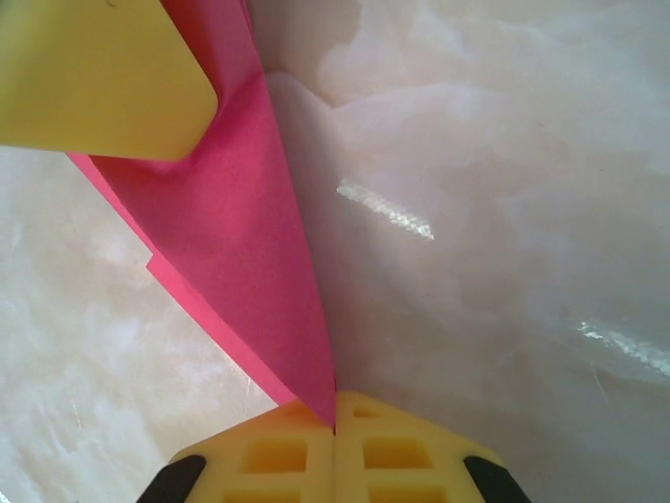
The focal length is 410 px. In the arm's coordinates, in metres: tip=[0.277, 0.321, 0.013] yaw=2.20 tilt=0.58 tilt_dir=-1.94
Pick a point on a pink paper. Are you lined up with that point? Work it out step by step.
Pink paper: pixel (215, 215)
Going straight down, the gripper lands at: (344, 405)
Error right in the picture ~ -0.021 m
Error up in the picture ~ 0.044 m
Picture right, in the arm's axes = (cos(yaw), sin(yaw)) = (cos(2.20), sin(2.20)) = (-0.589, 0.808)
Picture up, in the arm's axes = (-sin(yaw), cos(yaw)) = (-0.808, -0.589)
Move = error right * picture right + error up * picture up = -0.021 * (-0.589, 0.808) + 0.044 * (-0.808, -0.589) = (-0.023, -0.043) m
Target = tip + move = (0.277, 0.321) + (-0.023, -0.043) = (0.254, 0.278) m
Distance to move = sqrt((-0.023)**2 + (-0.043)**2) = 0.049 m
Lined up (within 0.02 m)? 0.049 >= 0.02, so no
